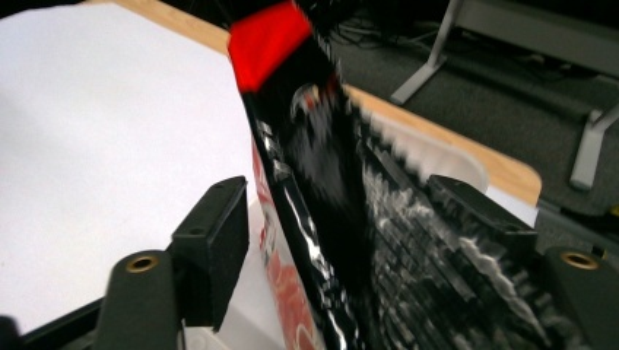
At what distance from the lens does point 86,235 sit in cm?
28.1

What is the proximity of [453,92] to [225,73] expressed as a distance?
137.8 cm

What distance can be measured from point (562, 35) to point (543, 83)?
1.208ft

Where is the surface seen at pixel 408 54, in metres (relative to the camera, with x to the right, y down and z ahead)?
(0.536, -0.651, 1.692)

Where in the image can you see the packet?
[321, 190]

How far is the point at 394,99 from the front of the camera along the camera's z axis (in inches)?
56.26

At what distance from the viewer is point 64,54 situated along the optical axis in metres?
0.45

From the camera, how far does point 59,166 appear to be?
326mm

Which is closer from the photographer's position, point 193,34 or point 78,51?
point 78,51

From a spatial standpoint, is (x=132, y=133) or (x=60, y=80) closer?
(x=132, y=133)

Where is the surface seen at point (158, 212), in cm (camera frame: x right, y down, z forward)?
(-14.1, 3.4, 29.8)

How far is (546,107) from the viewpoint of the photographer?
1.48 m

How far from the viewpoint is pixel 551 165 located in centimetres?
125.6

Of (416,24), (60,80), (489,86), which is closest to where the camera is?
(60,80)

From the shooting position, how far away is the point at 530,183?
0.36 meters

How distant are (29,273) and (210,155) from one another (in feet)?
0.59

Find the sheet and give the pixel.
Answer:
(110, 124)

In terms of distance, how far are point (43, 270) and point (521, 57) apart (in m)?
2.14

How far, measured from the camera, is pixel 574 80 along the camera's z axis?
1628mm
